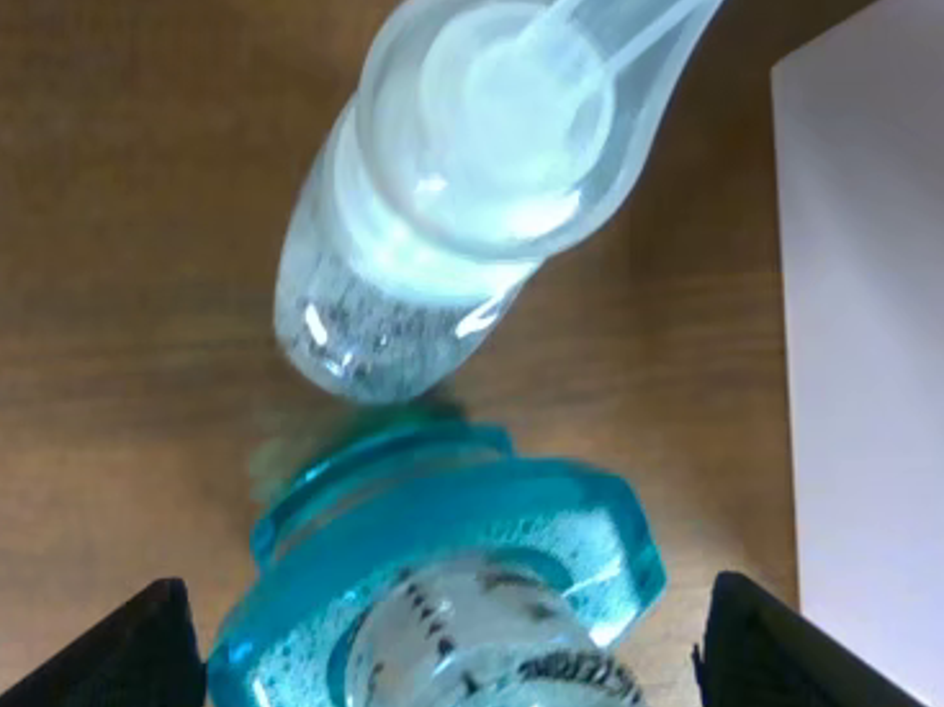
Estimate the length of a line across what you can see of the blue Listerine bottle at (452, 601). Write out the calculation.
Actual size ≈ 6.4 cm
Opposite edges: (246, 598), (650, 605)
Size in the image = sqrt((650 - 246)^2 + (605 - 598)^2) = 404 px
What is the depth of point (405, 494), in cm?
13.1
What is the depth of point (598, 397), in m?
0.27
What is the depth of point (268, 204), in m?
0.25
